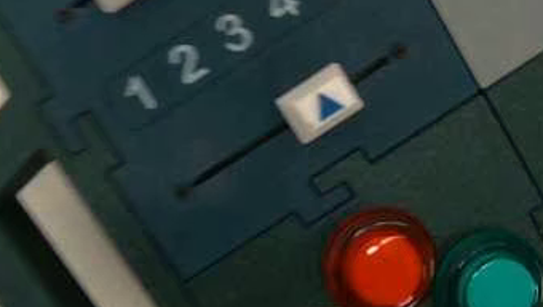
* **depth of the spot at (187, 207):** 191 mm
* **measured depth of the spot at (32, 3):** 185 mm
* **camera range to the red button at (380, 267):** 187 mm
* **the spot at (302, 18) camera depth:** 189 mm
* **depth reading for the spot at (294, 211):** 193 mm
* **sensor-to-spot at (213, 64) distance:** 189 mm
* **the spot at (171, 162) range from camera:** 190 mm
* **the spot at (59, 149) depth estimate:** 188 mm
